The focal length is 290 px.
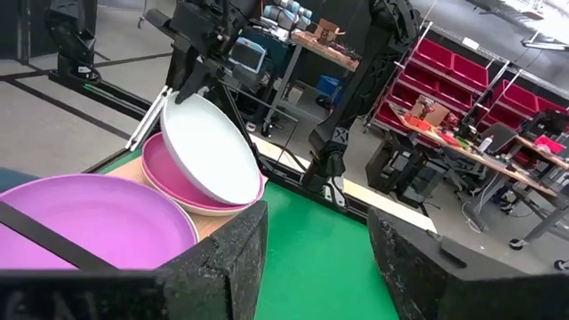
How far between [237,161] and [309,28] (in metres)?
2.714

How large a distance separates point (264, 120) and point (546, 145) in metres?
3.215

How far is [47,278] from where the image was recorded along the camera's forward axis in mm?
36

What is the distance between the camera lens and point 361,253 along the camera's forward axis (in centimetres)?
56.5

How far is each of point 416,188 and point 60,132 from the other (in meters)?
2.871

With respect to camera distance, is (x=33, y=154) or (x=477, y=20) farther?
(x=477, y=20)

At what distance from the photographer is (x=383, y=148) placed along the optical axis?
3.018 meters

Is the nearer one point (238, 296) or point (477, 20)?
point (238, 296)

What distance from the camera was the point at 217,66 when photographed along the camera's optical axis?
1.337 feet

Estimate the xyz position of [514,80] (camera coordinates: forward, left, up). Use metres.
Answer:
(3.746, -3.005, 1.082)

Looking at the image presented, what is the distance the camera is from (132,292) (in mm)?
36

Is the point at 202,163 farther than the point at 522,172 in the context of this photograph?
No

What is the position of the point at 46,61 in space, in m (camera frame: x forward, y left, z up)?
(2.230, 1.885, 0.791)

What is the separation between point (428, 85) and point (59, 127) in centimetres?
394.8

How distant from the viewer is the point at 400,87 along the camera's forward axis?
3835 millimetres

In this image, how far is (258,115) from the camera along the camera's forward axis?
111.16 inches

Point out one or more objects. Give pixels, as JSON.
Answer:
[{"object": "magenta plate", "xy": [178, 188]}]

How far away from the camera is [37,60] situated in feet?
7.196
